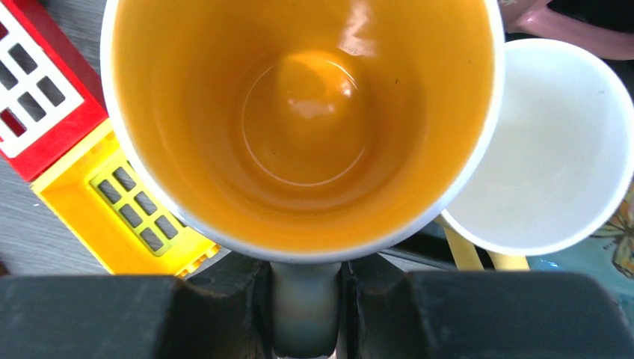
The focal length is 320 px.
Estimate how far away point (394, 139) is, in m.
0.119
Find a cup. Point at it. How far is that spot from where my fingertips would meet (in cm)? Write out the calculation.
Where the fingertips would meet: pixel (306, 223), depth: about 14.9 cm
Cup: pixel (542, 194), depth: about 13.7 cm
Forward = object depth - fingertip depth = 13.7 - 14.9 = -1.2 cm
Right of the fingertips: about 10.1 cm
Down from the fingertips: about -1.4 cm
Distance = sqrt(forward^2 + right^2 + down^2) = sqrt((-1.2)^2 + 10.1^2 + (-1.4)^2) = 10.3 cm
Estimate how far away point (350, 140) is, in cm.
14.0
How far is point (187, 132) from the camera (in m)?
0.096
